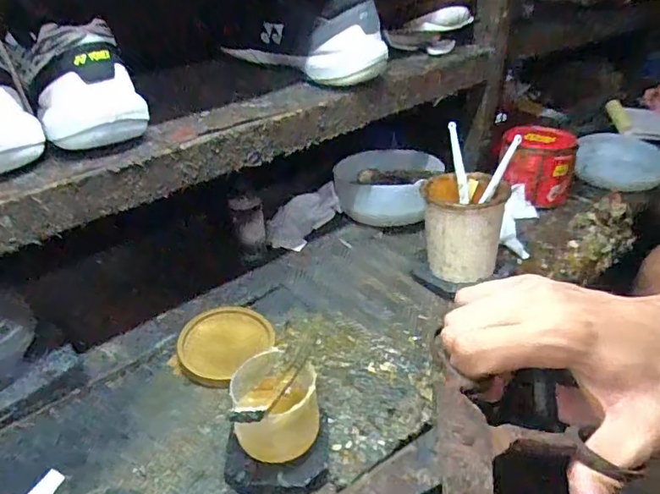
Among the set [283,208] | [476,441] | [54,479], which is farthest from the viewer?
[283,208]

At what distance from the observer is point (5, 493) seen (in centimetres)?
41.5

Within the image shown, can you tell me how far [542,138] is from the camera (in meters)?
0.78

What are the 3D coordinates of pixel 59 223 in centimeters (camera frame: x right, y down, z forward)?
(-21.0, -1.8, 41.2)

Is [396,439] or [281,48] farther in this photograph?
[281,48]

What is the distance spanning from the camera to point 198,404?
1.598 ft

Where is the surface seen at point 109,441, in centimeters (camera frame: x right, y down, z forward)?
(-18.9, 16.7, 45.6)

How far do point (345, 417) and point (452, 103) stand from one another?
0.46 m

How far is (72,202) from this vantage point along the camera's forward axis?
41.2 cm

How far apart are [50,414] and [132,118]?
27.2 centimetres

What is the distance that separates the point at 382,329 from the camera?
0.56 meters

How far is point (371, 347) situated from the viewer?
54.4cm

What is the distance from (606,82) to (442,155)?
29.44 inches

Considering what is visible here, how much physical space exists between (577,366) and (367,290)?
35.9 cm

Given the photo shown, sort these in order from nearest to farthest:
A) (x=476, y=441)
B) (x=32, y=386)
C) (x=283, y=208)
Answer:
(x=476, y=441) < (x=32, y=386) < (x=283, y=208)

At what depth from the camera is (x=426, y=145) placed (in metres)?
0.77

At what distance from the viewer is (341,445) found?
1.473 feet

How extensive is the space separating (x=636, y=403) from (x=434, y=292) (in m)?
0.35

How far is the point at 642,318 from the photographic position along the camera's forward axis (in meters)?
0.29

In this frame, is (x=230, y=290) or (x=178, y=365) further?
(x=230, y=290)

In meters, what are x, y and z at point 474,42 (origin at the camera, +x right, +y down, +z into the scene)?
(0.205, -0.291, 0.755)

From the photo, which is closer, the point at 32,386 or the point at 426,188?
the point at 32,386

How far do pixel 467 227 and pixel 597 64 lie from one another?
873 millimetres
